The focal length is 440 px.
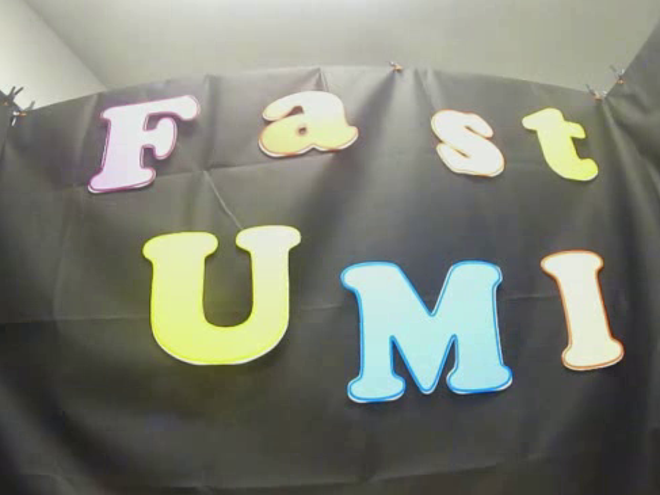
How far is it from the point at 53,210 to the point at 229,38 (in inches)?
70.01

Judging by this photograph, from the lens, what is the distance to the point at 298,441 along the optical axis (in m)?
0.73

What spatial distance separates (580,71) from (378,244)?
2.18m

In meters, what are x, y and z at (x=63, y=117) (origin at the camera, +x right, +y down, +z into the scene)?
(-0.726, -0.482, 1.072)

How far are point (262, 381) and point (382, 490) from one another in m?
0.33

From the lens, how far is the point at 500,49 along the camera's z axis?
6.914ft

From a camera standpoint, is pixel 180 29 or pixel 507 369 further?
pixel 180 29

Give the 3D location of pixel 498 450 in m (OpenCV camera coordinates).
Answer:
(0.353, 0.438, 0.756)

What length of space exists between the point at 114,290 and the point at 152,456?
393 mm

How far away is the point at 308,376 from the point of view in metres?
0.80

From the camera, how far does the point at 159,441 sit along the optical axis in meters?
0.70

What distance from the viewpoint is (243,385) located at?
30.42 inches

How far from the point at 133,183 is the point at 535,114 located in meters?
1.12

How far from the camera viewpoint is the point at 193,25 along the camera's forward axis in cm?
209.3

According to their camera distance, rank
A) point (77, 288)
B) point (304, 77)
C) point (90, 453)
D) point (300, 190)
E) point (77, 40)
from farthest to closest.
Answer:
point (77, 40), point (304, 77), point (300, 190), point (77, 288), point (90, 453)

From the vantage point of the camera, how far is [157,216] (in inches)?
36.88

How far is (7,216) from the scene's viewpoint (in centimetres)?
89.6

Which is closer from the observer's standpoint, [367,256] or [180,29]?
[367,256]

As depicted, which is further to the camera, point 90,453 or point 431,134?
point 431,134

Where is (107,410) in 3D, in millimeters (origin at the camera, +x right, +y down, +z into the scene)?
(-424, 340, 714)

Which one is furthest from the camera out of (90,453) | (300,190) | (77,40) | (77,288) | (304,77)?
(77,40)

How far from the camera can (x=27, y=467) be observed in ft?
2.07

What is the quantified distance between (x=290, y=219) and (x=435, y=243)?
1.040ft
